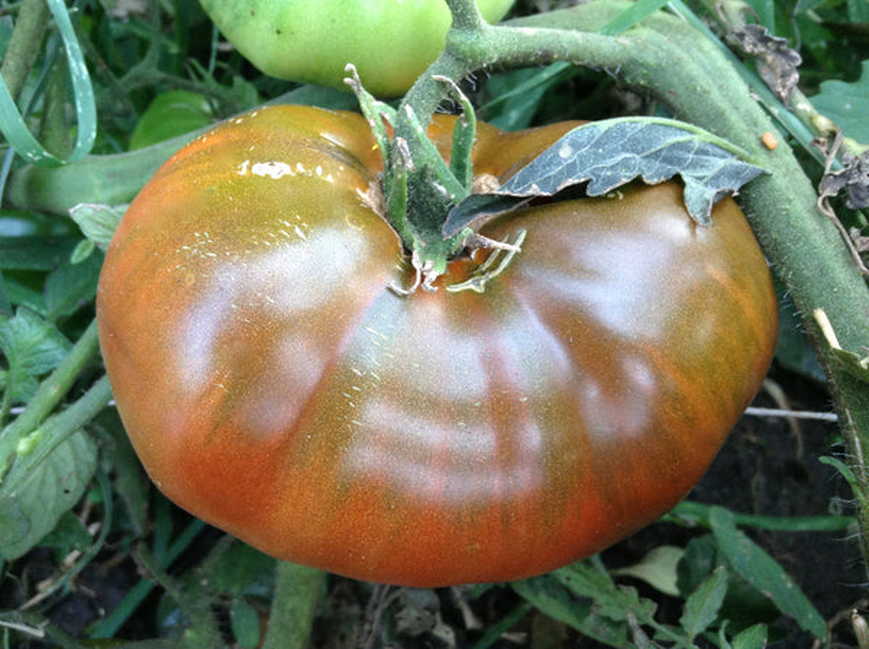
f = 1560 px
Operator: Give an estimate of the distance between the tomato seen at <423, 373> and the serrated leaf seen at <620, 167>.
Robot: 5.1 cm.
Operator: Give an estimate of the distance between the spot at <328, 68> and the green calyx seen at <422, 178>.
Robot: 5.1 cm.
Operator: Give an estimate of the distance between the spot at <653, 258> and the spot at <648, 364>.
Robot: 1.8 cm.
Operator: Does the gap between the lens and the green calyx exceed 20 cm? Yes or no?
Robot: Yes.
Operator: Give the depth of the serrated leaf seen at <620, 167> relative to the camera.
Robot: 26.7 cm.
